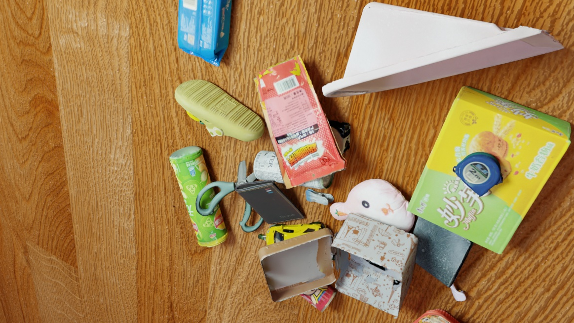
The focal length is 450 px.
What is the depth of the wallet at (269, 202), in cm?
90.5
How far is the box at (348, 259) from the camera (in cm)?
81.0
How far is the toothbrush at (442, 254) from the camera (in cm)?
79.8
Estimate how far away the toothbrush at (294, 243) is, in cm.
95.4
